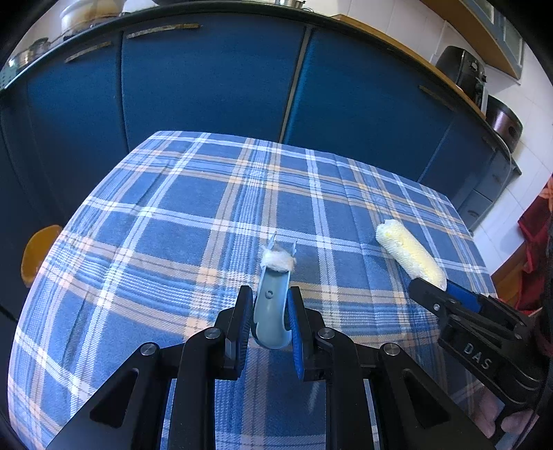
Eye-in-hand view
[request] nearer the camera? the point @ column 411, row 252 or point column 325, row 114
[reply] point @ column 411, row 252
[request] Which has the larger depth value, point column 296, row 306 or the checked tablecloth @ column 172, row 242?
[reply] checked tablecloth @ column 172, row 242
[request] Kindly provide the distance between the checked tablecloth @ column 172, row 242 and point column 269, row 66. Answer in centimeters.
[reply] 38.2
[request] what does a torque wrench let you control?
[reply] how tightly a fastener is turned
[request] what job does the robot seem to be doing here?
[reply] It seems to be handling a small tool and a soft off-white piece with two grippers over a table.
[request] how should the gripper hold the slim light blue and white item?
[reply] Pinch it gently by its rigid frame and keep clear of the fluffy white bit at the top.
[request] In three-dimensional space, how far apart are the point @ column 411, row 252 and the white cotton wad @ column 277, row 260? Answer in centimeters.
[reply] 11.5
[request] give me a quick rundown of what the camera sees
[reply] A table with a blue and white plaid cloth sits in front of dark blue cabinets in what looks like a kitchen. A black gripper in the foreground is at a light blue and white tool with a fluffy white bit at its top. Another black gripper on the right is at an off-white, roughly cylindrical piece.
